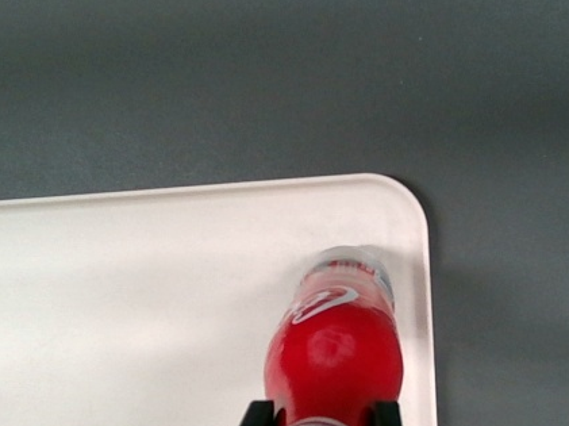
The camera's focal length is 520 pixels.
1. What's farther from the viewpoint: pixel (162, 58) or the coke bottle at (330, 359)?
Pixel (162, 58) is more distant.
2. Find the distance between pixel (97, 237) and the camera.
Roughly 346 mm.
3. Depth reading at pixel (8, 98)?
That's 353 mm.
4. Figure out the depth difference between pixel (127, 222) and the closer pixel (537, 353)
49 mm.
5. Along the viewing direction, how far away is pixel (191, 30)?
I'd say 325 mm.
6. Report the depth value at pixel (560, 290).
Roughly 288 mm.
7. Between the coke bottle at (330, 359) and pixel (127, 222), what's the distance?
211 mm or so.
